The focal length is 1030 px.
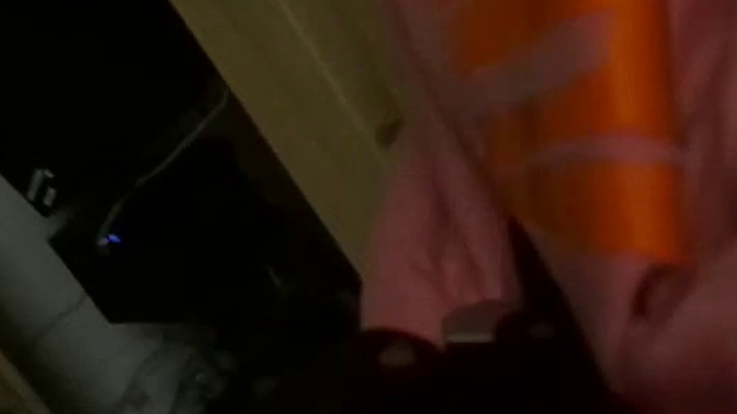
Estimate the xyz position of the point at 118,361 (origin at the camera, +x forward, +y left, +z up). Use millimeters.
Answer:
(2871, 681, -419)

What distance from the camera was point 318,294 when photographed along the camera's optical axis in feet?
9.076

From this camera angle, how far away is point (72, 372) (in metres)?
2.823

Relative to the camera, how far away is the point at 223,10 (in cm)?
109.2

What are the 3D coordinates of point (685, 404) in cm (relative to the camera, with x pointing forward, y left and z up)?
(10.7, -3.3, -2.1)

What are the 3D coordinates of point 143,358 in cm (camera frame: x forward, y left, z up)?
(289.9, 61.9, -41.6)

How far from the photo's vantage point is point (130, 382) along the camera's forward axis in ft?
9.454

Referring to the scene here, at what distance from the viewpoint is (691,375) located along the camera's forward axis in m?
0.107

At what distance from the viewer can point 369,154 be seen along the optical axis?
108.2 centimetres

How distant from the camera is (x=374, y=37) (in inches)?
38.08

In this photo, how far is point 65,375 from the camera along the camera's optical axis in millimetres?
2816

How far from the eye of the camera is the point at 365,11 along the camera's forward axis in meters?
0.951
